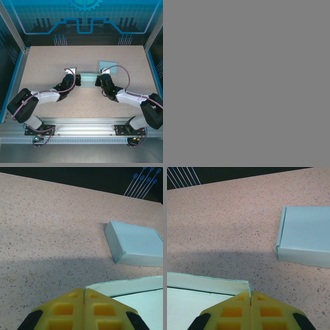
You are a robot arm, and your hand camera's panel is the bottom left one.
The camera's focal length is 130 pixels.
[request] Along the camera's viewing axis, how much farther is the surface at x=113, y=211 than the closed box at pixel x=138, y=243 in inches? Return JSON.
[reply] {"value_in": 5.5}
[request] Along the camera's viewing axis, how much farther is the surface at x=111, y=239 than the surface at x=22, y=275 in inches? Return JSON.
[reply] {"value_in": 4.1}
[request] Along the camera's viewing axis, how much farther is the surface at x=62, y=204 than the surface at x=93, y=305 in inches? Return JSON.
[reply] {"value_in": 12.3}
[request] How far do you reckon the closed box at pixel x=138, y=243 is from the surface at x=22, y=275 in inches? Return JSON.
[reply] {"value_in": 10.1}
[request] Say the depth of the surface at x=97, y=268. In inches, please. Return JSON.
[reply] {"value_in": 11.0}
